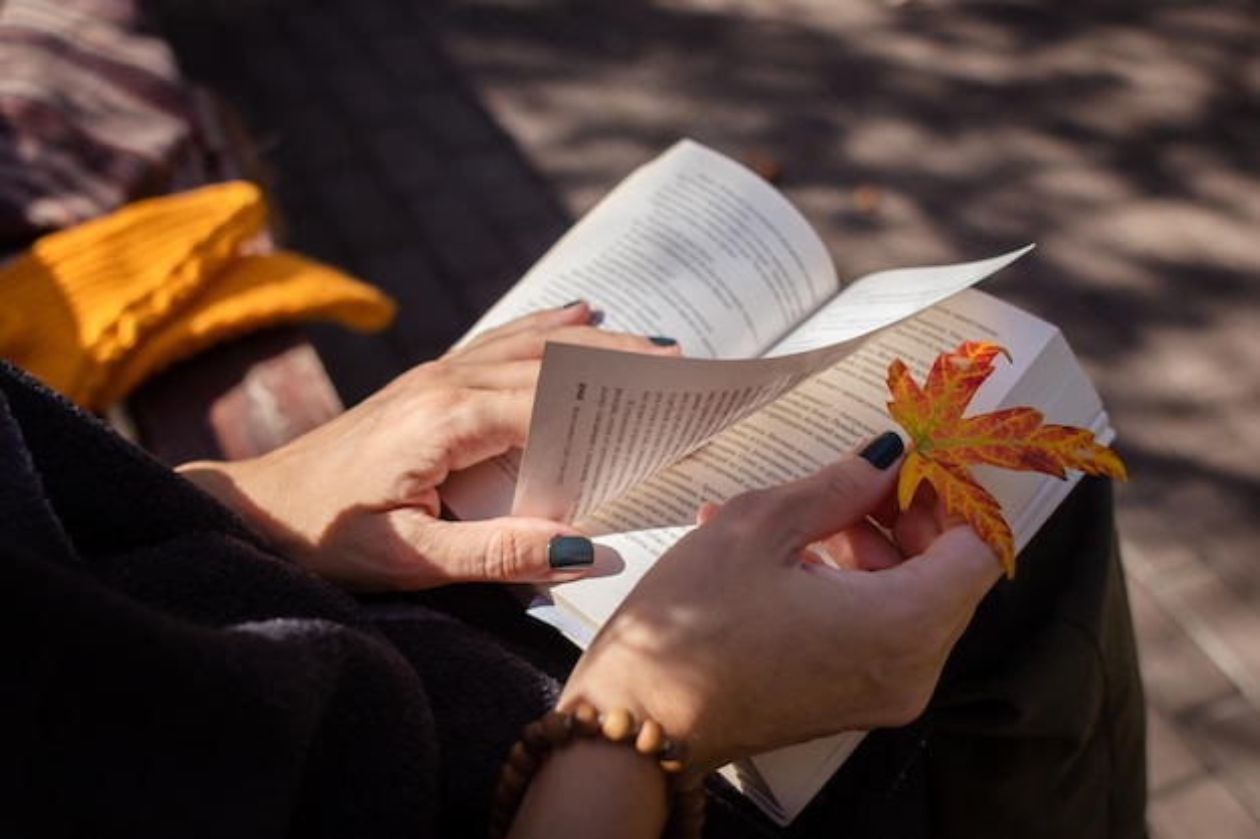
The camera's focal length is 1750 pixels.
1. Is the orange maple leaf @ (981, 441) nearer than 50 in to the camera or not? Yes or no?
Yes
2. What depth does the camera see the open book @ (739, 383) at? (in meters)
0.583 m, roughly.
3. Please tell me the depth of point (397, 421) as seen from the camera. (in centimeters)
It's roughly 62.2 cm from the lens.
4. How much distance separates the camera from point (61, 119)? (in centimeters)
Looks like 82.1 cm.
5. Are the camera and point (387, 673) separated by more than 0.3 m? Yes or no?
Yes
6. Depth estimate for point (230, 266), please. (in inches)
It's about 30.9 in away.
